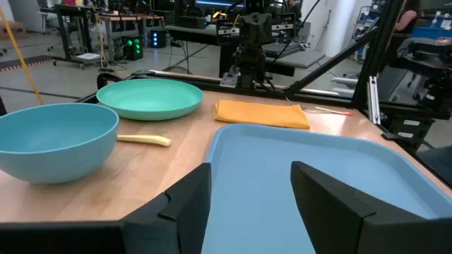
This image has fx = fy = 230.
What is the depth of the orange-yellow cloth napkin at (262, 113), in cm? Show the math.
Real span ≈ 22.9 cm
Endpoints: (215, 110), (305, 117)
Apparent span = √((305 - 215)² + (117 - 110)²) = 90 px
Depth = focal length · real span / apparent span = 230 · 22.9 / 90 = 58.5 cm
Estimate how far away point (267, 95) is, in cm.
72.3
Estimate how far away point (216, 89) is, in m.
0.73
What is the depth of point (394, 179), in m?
0.39
